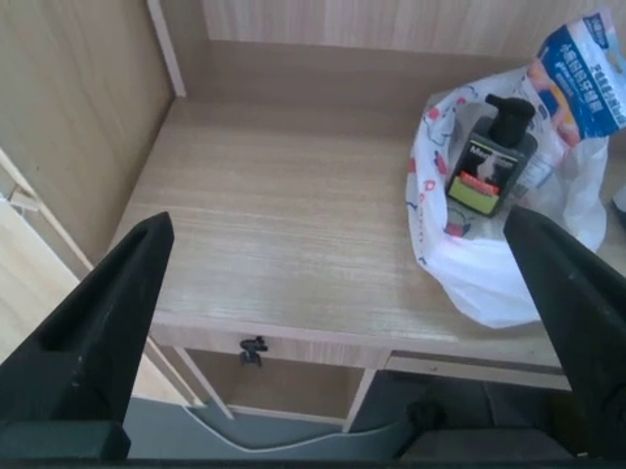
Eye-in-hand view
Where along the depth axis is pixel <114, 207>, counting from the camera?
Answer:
0.491 m
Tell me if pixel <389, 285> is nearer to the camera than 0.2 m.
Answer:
no
